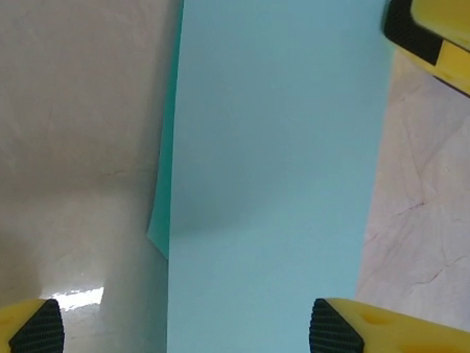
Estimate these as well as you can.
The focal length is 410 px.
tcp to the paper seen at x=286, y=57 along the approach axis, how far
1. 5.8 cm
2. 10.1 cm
1

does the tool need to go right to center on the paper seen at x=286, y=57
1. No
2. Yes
2

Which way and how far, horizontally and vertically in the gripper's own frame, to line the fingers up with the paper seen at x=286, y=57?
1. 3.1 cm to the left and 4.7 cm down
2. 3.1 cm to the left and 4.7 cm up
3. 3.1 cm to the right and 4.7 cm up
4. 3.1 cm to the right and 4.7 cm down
3

